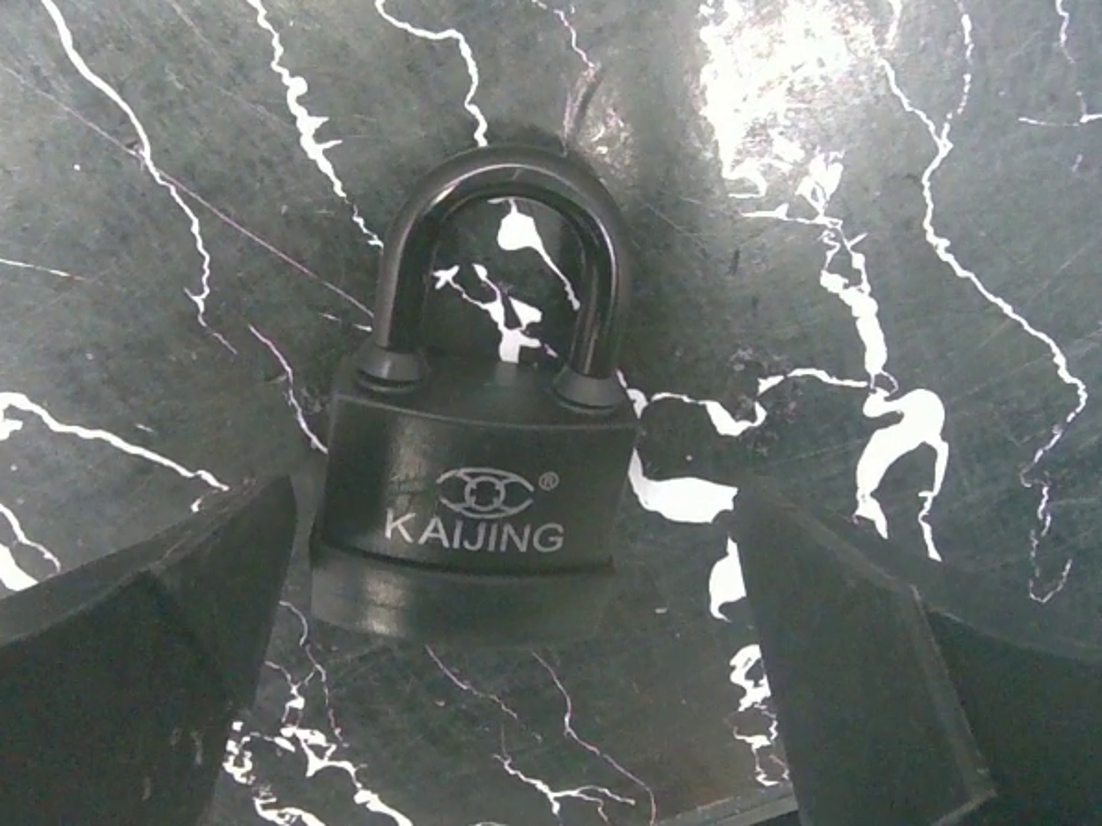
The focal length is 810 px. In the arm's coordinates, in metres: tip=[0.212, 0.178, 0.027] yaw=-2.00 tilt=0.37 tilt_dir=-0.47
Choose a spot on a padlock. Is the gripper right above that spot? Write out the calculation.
Padlock: at (476, 445)
Where the gripper would land: (515, 492)
Error right in the picture: about -0.007 m
Error up in the picture: about 0.018 m
Picture right, in the arm's axes = (cos(yaw), sin(yaw)) = (cos(-2.00), sin(-2.00)) = (-0.416, -0.909)
Picture up, in the arm's axes = (-sin(yaw), cos(yaw)) = (0.909, -0.416)
Move = error right * picture right + error up * picture up = -0.007 * (-0.416, -0.909) + 0.018 * (0.909, -0.416) = (0.019, -0.001) m
Target = tip + move = (0.212, 0.178) + (0.019, -0.001) = (0.231, 0.177) m
Distance to move = sqrt(0.019^2 + (-0.001)^2) = 0.019 m
Lined up (within 0.02 m)? 0.019 < 0.02, so yes
